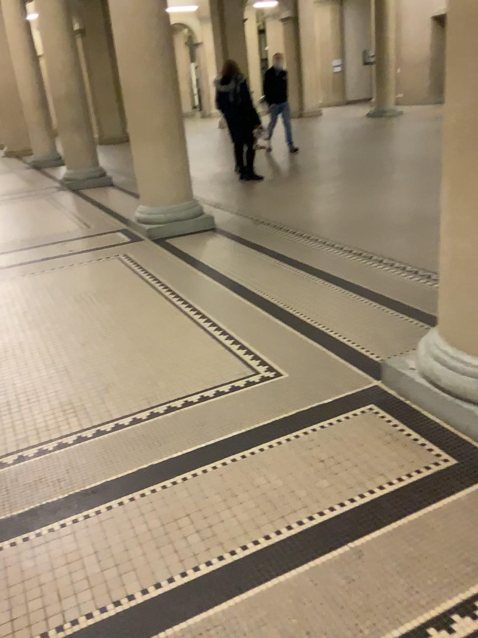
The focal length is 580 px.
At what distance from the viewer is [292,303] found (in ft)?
12.1

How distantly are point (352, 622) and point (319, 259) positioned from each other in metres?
3.23

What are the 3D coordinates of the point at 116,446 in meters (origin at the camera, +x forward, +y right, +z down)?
(2.40, -0.50, 0.52)

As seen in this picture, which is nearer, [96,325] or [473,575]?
[473,575]

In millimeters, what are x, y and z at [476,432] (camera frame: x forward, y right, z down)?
(2143, 870, 414)

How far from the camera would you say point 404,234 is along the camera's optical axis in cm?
480

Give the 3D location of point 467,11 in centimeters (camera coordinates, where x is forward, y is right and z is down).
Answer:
(183, 73, -98)

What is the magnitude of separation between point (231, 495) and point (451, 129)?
1.46m

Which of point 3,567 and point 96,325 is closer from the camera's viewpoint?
point 3,567

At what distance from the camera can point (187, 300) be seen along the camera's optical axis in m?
3.92

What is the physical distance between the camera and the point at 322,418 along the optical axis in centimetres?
243

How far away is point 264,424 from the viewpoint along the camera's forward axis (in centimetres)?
244

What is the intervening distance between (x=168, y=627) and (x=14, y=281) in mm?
3733

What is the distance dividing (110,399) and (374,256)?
8.10 ft

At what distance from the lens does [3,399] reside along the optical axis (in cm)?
287

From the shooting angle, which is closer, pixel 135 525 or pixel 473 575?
pixel 473 575

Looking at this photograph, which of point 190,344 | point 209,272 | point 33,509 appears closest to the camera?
point 33,509

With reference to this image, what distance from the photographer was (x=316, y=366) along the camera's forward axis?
9.39 ft

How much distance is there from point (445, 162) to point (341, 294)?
1765 mm

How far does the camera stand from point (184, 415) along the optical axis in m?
2.57

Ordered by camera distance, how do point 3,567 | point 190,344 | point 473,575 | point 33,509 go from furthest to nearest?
point 190,344
point 33,509
point 3,567
point 473,575

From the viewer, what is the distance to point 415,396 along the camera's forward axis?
2.43m

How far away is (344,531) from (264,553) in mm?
261
